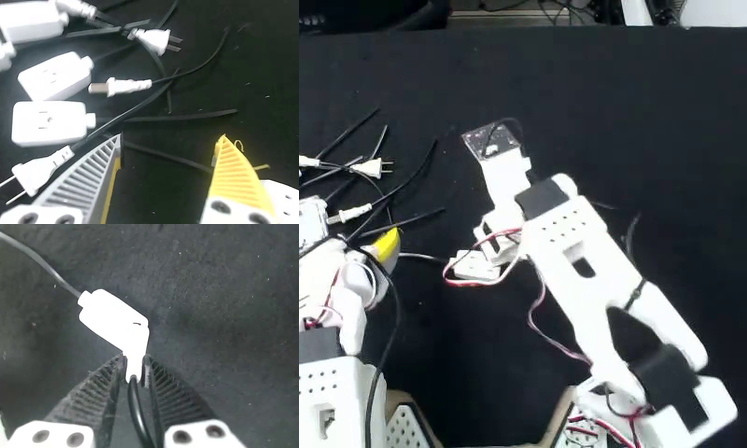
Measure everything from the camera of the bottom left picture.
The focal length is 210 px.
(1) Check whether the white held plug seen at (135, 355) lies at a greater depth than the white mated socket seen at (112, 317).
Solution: No
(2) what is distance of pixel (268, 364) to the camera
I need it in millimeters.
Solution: ~183 millimeters
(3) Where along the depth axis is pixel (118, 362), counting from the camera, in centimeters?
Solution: ~12.4 centimeters
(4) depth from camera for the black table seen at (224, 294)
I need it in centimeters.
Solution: ~17.0 centimeters
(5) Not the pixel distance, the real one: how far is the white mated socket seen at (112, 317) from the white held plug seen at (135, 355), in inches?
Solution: ~1.6 inches
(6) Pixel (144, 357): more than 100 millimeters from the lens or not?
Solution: Yes
